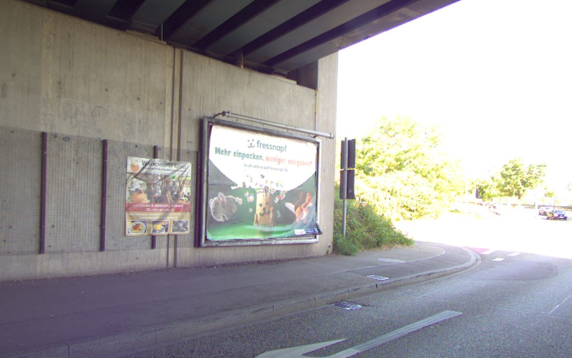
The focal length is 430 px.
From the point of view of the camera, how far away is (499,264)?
13.4m

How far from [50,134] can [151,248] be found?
280 centimetres

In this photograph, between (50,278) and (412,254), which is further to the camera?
(412,254)

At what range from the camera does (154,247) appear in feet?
27.8

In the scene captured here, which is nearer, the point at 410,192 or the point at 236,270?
the point at 236,270

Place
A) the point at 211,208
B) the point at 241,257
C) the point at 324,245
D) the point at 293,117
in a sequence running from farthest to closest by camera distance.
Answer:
the point at 324,245, the point at 293,117, the point at 241,257, the point at 211,208

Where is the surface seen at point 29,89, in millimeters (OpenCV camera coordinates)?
(-4279, -1445, 6975)

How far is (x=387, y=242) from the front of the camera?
15618 mm

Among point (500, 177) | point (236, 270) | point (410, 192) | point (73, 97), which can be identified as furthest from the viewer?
point (500, 177)

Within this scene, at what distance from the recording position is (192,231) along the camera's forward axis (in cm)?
918

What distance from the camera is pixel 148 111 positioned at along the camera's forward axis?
854 cm

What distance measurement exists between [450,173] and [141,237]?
52.9 meters

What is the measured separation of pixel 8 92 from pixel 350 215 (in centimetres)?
1251

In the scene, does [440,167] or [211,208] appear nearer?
[211,208]

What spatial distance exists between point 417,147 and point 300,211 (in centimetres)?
4986

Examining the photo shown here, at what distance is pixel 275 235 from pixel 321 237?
1923mm

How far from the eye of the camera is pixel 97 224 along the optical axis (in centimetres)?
771

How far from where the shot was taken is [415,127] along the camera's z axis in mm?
65698

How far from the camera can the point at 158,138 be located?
868 cm

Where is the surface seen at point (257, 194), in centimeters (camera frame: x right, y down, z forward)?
(-70, 35, 1039)

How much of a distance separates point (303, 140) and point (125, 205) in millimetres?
5151

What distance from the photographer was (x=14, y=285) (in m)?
6.29

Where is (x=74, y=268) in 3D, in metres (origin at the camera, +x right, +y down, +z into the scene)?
(-3.77, 1.53, 7.35)
